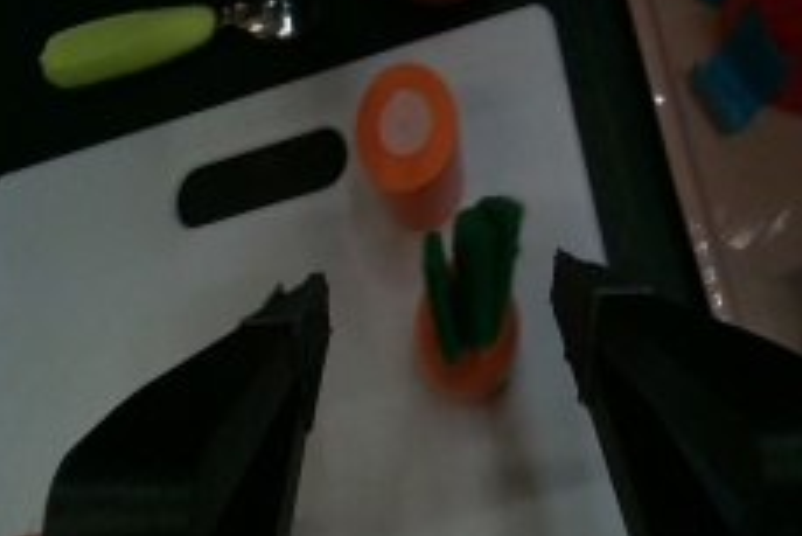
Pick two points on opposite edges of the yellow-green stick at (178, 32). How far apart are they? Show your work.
Real span: about 12.6 cm
Edge pixels: (40, 64), (292, 6)
Span in the image = sqrt((292 - 40)^2 + (64 - 6)^2) = 259 px
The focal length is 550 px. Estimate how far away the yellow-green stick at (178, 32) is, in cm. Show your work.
Depth = focal length * real span / span in the image = 550 * 12.6 / 259 = 26.8 cm
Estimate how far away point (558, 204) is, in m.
0.221
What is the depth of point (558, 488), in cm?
19.6
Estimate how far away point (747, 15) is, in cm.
19.7
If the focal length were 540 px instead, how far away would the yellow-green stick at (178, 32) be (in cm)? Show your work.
Depth = focal length * real span / span in the image = 540 * 12.6 / 259 = 26.3 cm
